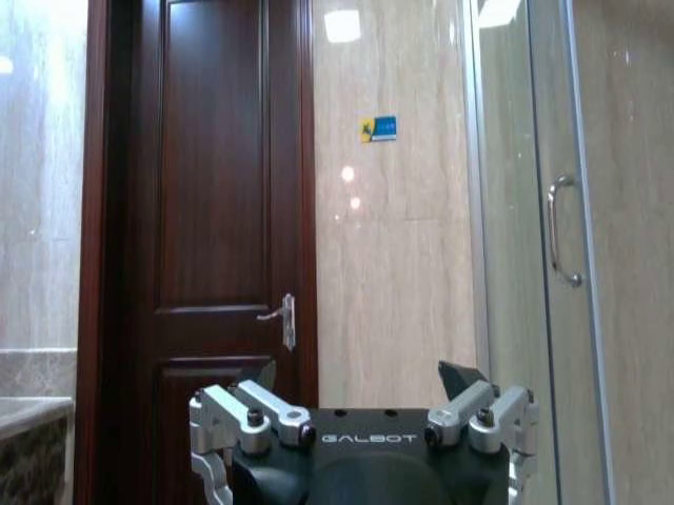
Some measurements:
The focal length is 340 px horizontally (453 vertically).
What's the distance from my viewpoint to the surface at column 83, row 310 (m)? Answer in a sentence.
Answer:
The surface at column 83, row 310 sits 1.163 m from the camera.
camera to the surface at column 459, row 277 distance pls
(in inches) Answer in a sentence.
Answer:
From the lens, the surface at column 459, row 277 is about 42.6 in away.
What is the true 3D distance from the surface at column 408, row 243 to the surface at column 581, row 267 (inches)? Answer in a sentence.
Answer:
Measured point to point, the surface at column 408, row 243 and the surface at column 581, row 267 are 21.4 in apart.
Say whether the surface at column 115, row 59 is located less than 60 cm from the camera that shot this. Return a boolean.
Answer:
False
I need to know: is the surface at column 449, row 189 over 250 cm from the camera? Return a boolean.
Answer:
False
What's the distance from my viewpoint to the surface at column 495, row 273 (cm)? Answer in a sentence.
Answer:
The estimated depth of the surface at column 495, row 273 from the camera is 102.8 cm.
